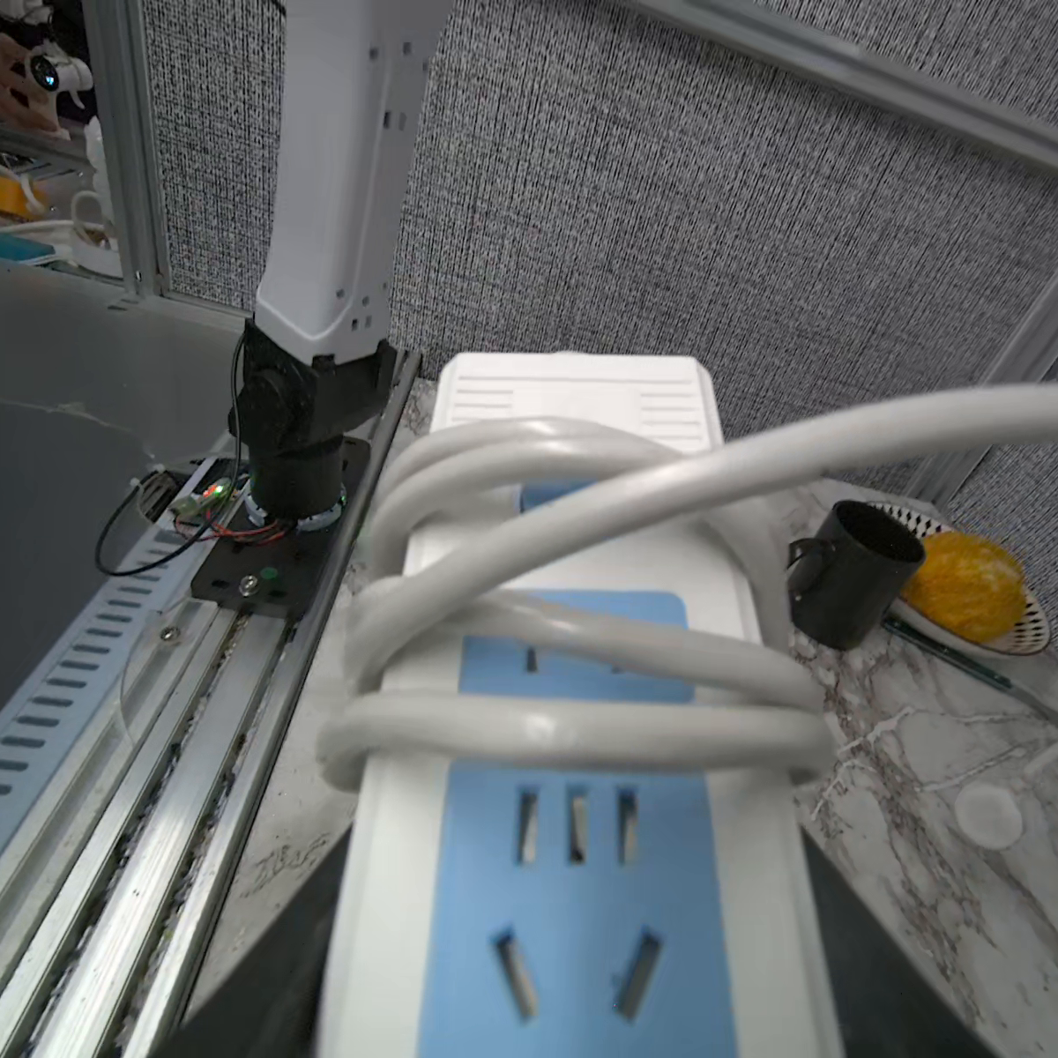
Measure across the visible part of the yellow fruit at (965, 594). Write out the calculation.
Actual size ~ 9.6 cm
Opposite edges: (951, 630), (988, 540)
Size in pixels = sqrt((988 - 951)**2 + (630 - 540)**2) = 97 px
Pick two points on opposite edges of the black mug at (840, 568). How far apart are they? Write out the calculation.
Actual size ~ 9.1 cm
Opposite edges: (801, 538), (889, 605)
Size in pixels = sqrt((889 - 801)**2 + (605 - 538)**2) = 111 px
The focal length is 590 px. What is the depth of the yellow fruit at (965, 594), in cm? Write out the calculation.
Distance = focal length * actual size / size in pixels = 590 * 9.6 / 97 = 58.4 cm
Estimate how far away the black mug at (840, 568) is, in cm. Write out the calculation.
Distance = focal length * actual size / size in pixels = 590 * 9.1 / 111 = 48.4 cm
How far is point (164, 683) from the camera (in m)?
0.340
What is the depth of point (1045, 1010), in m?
0.345
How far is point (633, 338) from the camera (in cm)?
75.6
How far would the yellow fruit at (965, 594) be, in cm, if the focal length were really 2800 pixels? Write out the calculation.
Distance = focal length * actual size / size in pixels = 2800 * 9.6 / 97 = 277.1 cm
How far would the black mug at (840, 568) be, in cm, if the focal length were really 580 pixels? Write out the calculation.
Distance = focal length * actual size / size in pixels = 580 * 9.1 / 111 = 47.5 cm
